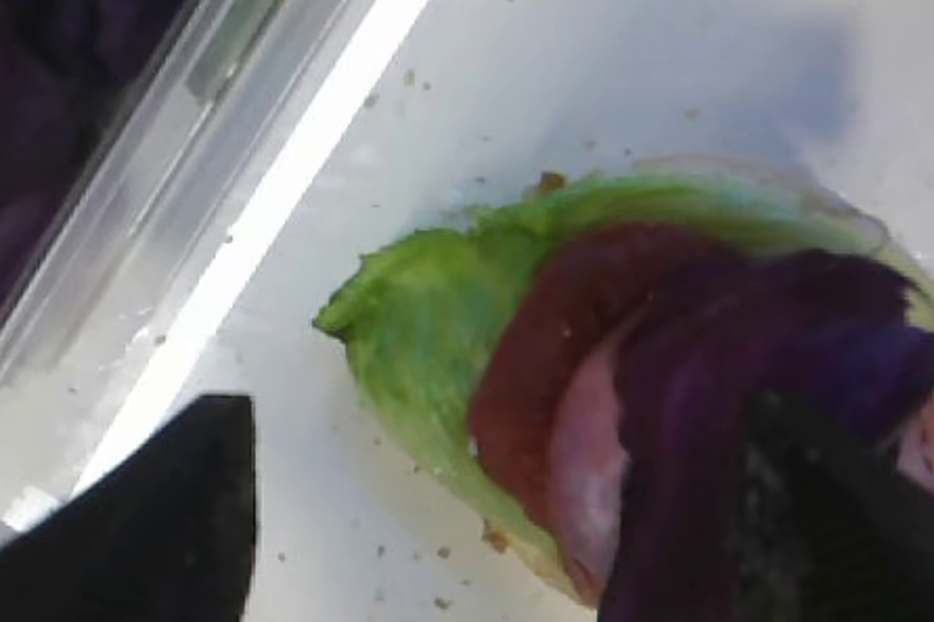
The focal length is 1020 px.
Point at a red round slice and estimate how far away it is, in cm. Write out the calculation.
Pixel: (602, 273)
Endpoints: (495, 481), (656, 223)
Size in the image = sqrt((656 - 495)^2 + (481 - 223)^2) = 304 px
Actual size: about 5.4 cm
Distance from the camera = focal length * actual size / size in the image = 1020 * 5.4 / 304 = 18.1 cm
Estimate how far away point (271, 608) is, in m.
0.225
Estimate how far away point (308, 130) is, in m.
0.202
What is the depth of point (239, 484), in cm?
11.2
